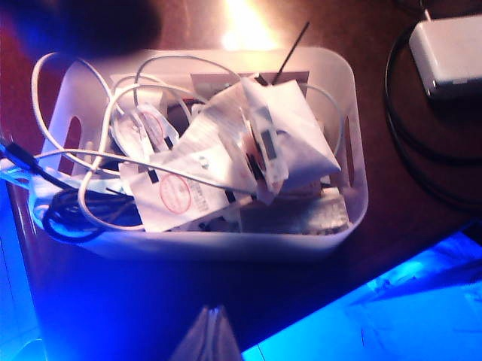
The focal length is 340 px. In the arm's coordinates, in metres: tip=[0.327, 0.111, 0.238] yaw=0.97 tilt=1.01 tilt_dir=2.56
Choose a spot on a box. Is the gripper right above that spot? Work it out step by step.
Box: at (331, 241)
Spot straight below the gripper: (242, 335)
Error right in the picture ≈ 0.059 m
Error up in the picture ≈ 0.054 m
Picture right, in the arm's axes = (cos(yaw), sin(yaw)) = (cos(0.97), sin(0.97)) = (0.565, 0.825)
Picture up, in the arm's axes = (-sin(yaw), cos(yaw)) = (-0.825, 0.565)
Move = error right × picture right + error up × picture up = 0.059 × (0.565, 0.825) + 0.054 × (-0.825, 0.565) = (-0.011, 0.079) m
New position = tip + move = (0.327, 0.111) + (-0.011, 0.079) = (0.316, 0.190) m
Distance to move = √((-0.011)² + 0.079²) = 0.080 m
Lined up (within 0.02 m)? 0.080 ≥ 0.02, so no
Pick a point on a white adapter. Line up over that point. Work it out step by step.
White adapter: at (448, 56)
Spot straight below the gripper: (242, 335)
Error right in the picture ≈ 0.191 m
Error up in the picture ≈ 0.245 m
Picture right, in the arm's axes = (cos(yaw), sin(yaw)) = (cos(0.97), sin(0.97)) = (0.565, 0.825)
Picture up, in the arm's axes = (-sin(yaw), cos(yaw)) = (-0.825, 0.565)
Move = error right × picture right + error up × picture up = 0.191 × (0.565, 0.825) + 0.245 × (-0.825, 0.565) = (-0.094, 0.296) m
New position = tip + move = (0.327, 0.111) + (-0.094, 0.296) = (0.233, 0.407) m
Distance to move = √((-0.094)² + 0.296²) = 0.311 m
Lined up already (within 0.02 m)? 0.311 ≥ 0.02, so no
